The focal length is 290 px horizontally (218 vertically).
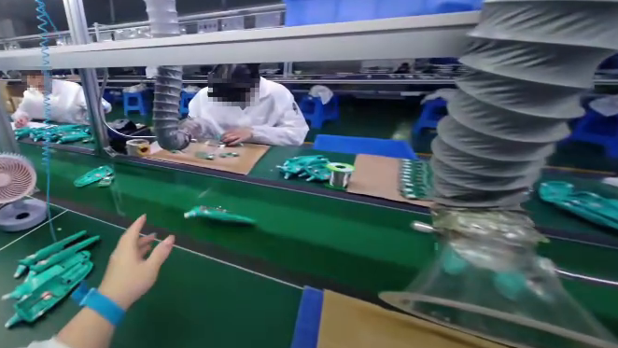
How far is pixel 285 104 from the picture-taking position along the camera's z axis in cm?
125.5

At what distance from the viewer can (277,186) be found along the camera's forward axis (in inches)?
34.51

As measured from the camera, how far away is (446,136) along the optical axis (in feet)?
1.30

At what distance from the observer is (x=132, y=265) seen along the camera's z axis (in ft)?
1.08

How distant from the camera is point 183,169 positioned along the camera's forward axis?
88.8cm

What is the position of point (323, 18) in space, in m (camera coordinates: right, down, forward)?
(0.030, -0.297, 0.437)

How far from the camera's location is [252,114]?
123.4 centimetres

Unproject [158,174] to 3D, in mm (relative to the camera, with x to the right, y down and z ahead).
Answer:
(-475, 22, 922)

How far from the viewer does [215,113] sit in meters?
1.22

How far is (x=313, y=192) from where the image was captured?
2.815 ft

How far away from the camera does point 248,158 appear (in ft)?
3.36

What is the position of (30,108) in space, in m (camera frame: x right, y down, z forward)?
(-1.641, -0.502, 1.279)
